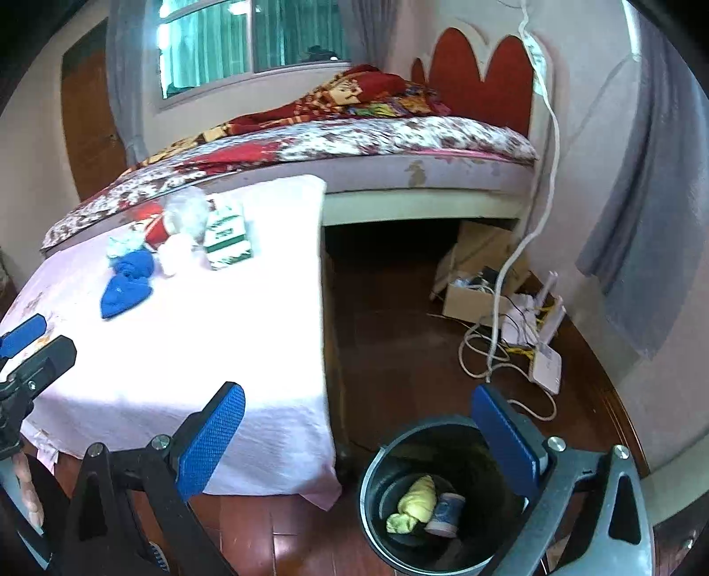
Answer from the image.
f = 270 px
Depth reading at pixel 146,155?
A. 89.0 cm B. 150.0 cm C. 252.8 cm D. 426.0 cm
B. 150.0 cm

how far is pixel 260,458 from pixel 146,155 in real life
A. 157.6 cm B. 401.0 cm C. 251.4 cm
C. 251.4 cm

Is pixel 303,334 set back farther from the camera than pixel 428,81?
A. No B. Yes
A. No

What's the camera depth reading for pixel 472,201?
A. 75.7 cm B. 141.4 cm C. 264.0 cm
A. 75.7 cm

